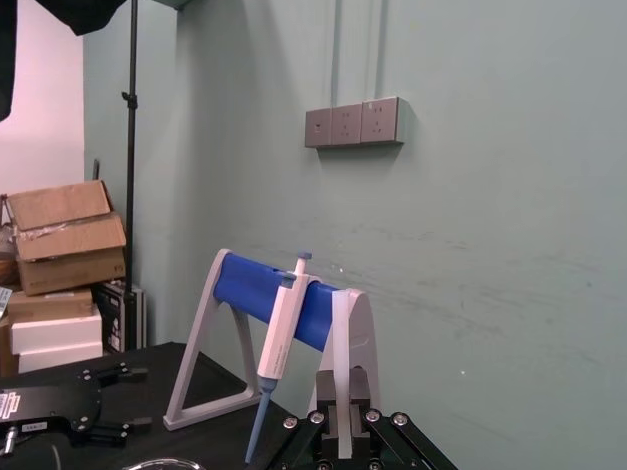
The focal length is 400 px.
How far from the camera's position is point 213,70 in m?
1.308

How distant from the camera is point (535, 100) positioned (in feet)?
2.062

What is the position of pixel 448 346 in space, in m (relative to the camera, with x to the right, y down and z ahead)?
(0.257, 0.212, 0.742)

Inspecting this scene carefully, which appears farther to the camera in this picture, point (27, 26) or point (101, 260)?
point (27, 26)

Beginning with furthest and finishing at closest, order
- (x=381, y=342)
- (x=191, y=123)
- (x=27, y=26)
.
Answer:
(x=27, y=26) > (x=191, y=123) > (x=381, y=342)

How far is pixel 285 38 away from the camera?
1.046 metres

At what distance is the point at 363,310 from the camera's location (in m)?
0.407

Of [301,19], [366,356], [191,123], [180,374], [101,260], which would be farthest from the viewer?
[101,260]

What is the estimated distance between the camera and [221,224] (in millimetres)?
1294

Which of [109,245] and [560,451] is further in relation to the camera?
[109,245]

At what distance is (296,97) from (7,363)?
5.137 feet

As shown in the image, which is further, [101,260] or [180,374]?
[101,260]

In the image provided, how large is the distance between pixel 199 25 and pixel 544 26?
44.64 inches

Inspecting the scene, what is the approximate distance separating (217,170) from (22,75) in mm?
1678

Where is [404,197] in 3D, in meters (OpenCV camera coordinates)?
(0.186, -0.076, 0.803)

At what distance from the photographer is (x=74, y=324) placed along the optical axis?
5.210 feet

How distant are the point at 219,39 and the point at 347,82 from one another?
602 millimetres

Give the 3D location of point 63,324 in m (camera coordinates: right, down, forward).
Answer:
(-0.999, 0.358, 1.568)

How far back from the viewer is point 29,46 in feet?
7.118

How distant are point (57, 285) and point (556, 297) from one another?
1.833 m

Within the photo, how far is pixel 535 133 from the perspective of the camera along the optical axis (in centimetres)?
62.9

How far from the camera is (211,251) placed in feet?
4.419

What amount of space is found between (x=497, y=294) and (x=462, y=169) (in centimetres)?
23.1
